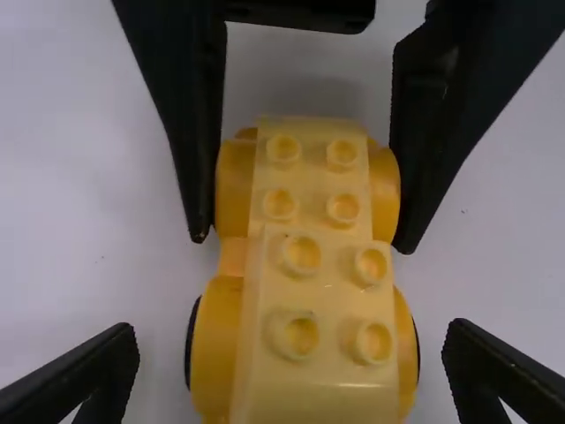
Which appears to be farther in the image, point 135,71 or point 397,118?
point 135,71

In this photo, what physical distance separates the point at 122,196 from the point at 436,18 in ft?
0.40

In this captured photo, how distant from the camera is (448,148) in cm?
8.9

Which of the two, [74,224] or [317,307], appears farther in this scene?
[74,224]

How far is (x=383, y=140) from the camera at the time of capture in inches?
5.97

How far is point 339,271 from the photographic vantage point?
3.03 inches

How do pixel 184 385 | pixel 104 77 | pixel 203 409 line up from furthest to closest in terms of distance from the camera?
1. pixel 104 77
2. pixel 184 385
3. pixel 203 409

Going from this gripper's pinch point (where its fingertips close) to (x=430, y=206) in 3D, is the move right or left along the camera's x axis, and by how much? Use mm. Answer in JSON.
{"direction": "right", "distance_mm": 40}

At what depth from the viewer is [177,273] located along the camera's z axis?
122 mm

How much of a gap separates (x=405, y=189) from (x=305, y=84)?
8.0cm

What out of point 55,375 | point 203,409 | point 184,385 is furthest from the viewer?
point 184,385

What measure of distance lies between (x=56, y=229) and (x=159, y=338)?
2.22 inches

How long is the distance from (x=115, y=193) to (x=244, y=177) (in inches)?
2.52

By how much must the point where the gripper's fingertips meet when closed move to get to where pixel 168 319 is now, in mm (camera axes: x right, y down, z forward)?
(-42, 1, 21)

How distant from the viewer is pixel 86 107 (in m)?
0.14

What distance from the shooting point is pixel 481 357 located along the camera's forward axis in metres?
0.08

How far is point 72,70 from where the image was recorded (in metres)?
0.15

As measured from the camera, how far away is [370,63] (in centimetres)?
16.8

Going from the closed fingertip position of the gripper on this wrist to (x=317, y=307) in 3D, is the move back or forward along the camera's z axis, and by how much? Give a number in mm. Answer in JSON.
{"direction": "back", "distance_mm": 22}

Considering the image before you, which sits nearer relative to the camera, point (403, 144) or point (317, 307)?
point (317, 307)

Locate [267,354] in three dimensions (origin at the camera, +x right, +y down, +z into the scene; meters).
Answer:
(-0.005, 0.028, 0.068)

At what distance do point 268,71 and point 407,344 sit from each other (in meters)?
0.13

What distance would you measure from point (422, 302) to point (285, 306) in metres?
0.07

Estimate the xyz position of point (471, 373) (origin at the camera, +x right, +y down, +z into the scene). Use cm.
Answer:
(4.3, 3.7, 8.1)

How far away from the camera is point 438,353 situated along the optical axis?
0.12 meters

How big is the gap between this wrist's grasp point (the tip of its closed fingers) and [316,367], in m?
0.03

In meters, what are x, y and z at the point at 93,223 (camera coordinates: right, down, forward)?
(-0.073, 0.003, 0.127)
